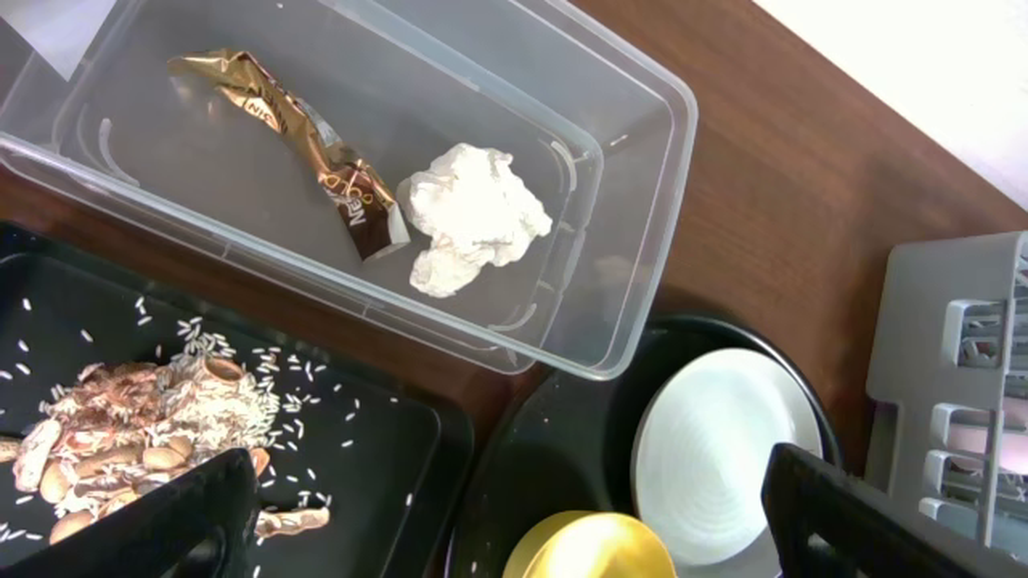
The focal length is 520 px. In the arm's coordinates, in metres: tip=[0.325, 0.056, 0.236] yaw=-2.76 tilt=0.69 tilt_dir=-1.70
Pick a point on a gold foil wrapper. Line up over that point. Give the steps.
Gold foil wrapper: pixel (350, 183)
Spot straight below the gripper: (364, 390)
Gap right in the image: about -0.017 m
Gap up in the image: about 0.119 m
Image right, in the arm's axes = (cos(yaw), sin(yaw)) = (cos(-2.76), sin(-2.76)) = (-0.928, -0.372)
Image up, in the arm's axes = (-sin(yaw), cos(yaw)) = (0.372, -0.928)
Move = gap right * image right + gap up * image up = -0.017 * (-0.928, -0.372) + 0.119 * (0.372, -0.928) = (0.060, -0.104) m
Goal = tip + move = (0.325, 0.056) + (0.060, -0.104) = (0.385, -0.048) m
Distance to move = sqrt(0.060^2 + (-0.104)^2) = 0.120 m
Lined up to begin with (within 0.02 m)? 0.120 >= 0.02, so no
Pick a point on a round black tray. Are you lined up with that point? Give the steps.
Round black tray: pixel (554, 466)
Spot straight below the gripper: (364, 390)
Gap right in the image: about 0.133 m
Gap up in the image: about -0.053 m
Image right, in the arm's axes = (cos(yaw), sin(yaw)) = (cos(-2.76), sin(-2.76)) = (-0.928, -0.372)
Image up, in the arm's axes = (-sin(yaw), cos(yaw)) = (0.372, -0.928)
Move = gap right * image right + gap up * image up = 0.133 * (-0.928, -0.372) + (-0.053) * (0.372, -0.928) = (-0.143, 0.000) m
Goal = tip + move = (0.325, 0.056) + (-0.143, 0.000) = (0.182, 0.056) m
Distance to move = sqrt((-0.143)^2 + 0.000^2) = 0.143 m
Lined up (within 0.02 m)? 0.143 >= 0.02, so no
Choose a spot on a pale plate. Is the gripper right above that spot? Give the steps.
Pale plate: pixel (730, 408)
Spot straight below the gripper: (364, 390)
Gap right in the image: about 0.290 m
Gap up in the image: about -0.017 m
Image right, in the arm's axes = (cos(yaw), sin(yaw)) = (cos(-2.76), sin(-2.76)) = (-0.928, -0.372)
Image up, in the arm's axes = (-sin(yaw), cos(yaw)) = (0.372, -0.928)
Move = gap right * image right + gap up * image up = 0.290 * (-0.928, -0.372) + (-0.017) * (0.372, -0.928) = (-0.275, -0.092) m
Goal = tip + move = (0.325, 0.056) + (-0.275, -0.092) = (0.050, -0.036) m
Distance to move = sqrt((-0.275)^2 + (-0.092)^2) = 0.290 m
Lined up (within 0.02 m)? 0.290 >= 0.02, so no
